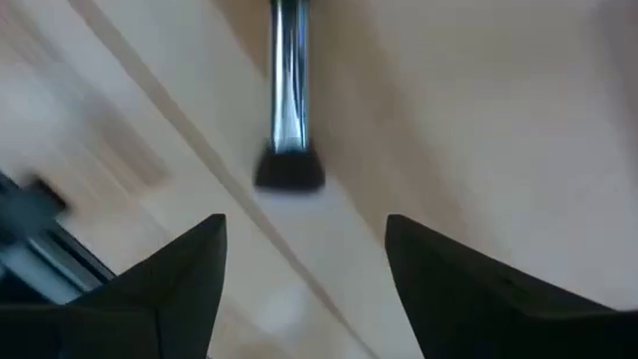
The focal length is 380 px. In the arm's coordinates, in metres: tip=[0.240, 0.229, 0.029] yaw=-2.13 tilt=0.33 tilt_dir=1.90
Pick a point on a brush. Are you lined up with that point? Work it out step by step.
Brush: at (287, 169)
Spot straight below the gripper: (321, 151)
Error right in the picture ≈ -0.012 m
Error up in the picture ≈ -0.009 m
Picture right, in the arm's axes = (cos(yaw), sin(yaw)) = (cos(-2.13), sin(-2.13)) = (-0.531, -0.848)
Picture up, in the arm's axes = (-sin(yaw), cos(yaw)) = (0.848, -0.531)
Move = error right × picture right + error up × picture up = -0.012 × (-0.531, -0.848) + (-0.009) × (0.848, -0.531) = (-0.001, 0.015) m
Goal = tip + move = (0.240, 0.229) + (-0.001, 0.015) = (0.239, 0.244) m
Length of the move = √((-0.001)² + 0.015²) = 0.015 m
Lined up (within 0.02 m)? 0.015 < 0.02, so yes
